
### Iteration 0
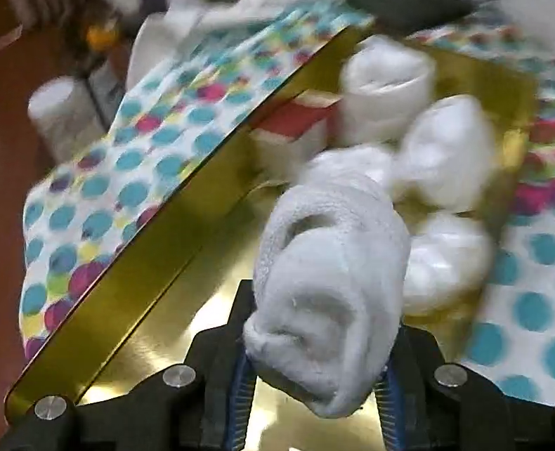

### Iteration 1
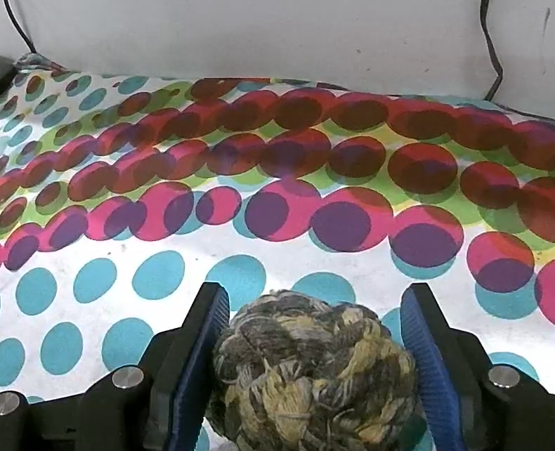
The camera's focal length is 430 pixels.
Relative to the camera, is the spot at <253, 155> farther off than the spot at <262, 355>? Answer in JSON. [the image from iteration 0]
{"answer": true}
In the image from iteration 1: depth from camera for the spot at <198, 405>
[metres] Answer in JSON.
{"answer_m": 0.088}
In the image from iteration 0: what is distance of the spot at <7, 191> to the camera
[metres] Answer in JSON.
{"answer_m": 1.321}
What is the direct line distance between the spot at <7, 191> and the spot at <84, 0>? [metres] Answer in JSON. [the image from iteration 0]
{"answer_m": 1.520}
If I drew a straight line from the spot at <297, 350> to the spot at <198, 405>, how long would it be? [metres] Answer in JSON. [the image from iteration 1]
{"answer_m": 0.025}
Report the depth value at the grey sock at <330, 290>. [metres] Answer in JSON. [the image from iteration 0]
{"answer_m": 0.083}
